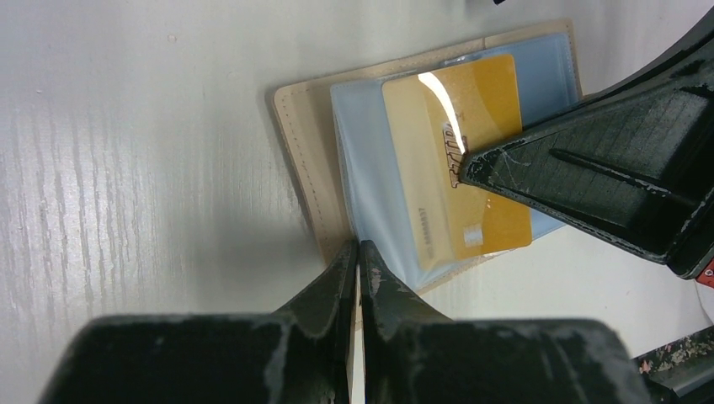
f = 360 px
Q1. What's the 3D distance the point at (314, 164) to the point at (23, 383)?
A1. approximately 11.3 cm

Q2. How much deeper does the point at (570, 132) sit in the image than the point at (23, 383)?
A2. approximately 2.8 cm

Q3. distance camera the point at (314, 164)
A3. approximately 14.0 cm

